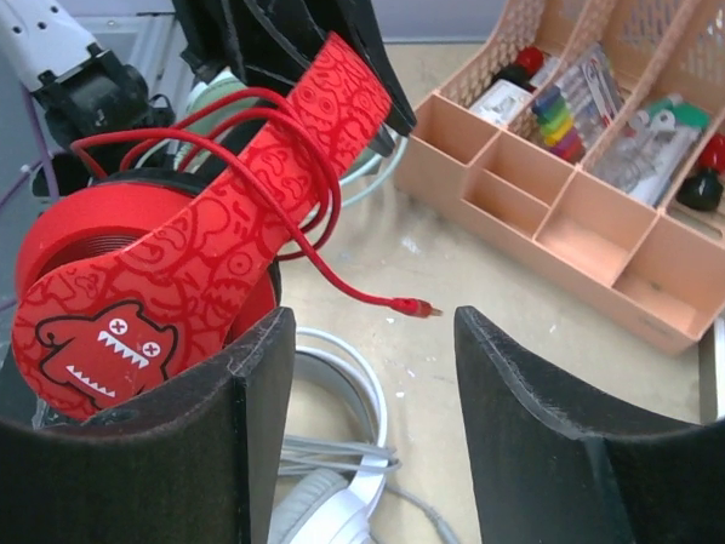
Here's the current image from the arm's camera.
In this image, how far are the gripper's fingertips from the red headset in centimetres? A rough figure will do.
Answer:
6 cm
